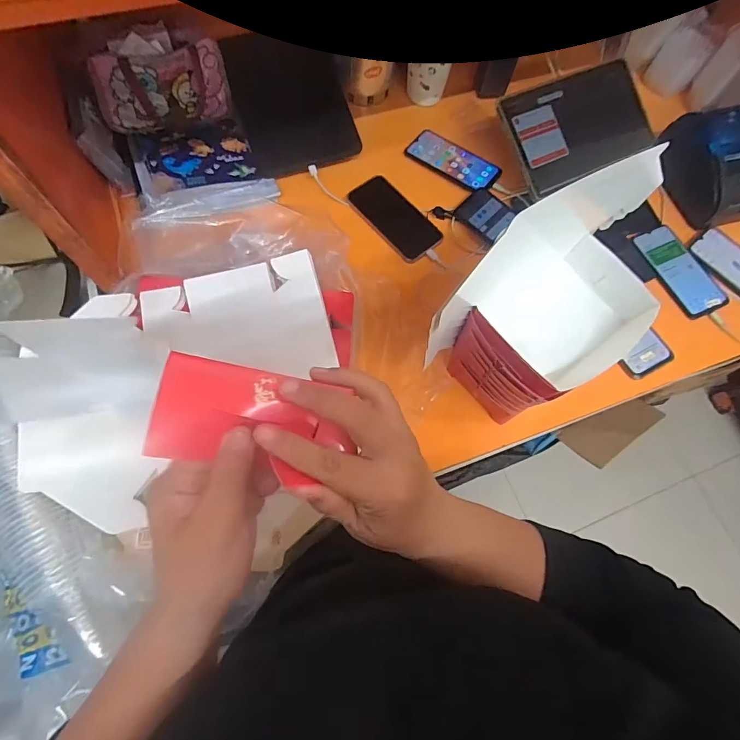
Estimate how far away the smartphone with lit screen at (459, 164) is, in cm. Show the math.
Endpoints: (413, 140), (493, 184)
True size ≈ 16.3 cm
Apparent size = √((493 - 413)² + (184 - 140)²) = 91 px
Focal length ≈ 410 px
Distance from the camera = focal length · true size / apparent size = 410 · 16.3 / 91 = 73.4 cm
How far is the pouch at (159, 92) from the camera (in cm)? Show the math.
Endpoints: (96, 98), (227, 80)
True size ≈ 20.3 cm
Apparent size = √((227 - 96)² + (98 - 80)²) = 132 px
Distance from the camera = focal length · true size / apparent size = 410 · 20.3 / 132 = 63.1 cm
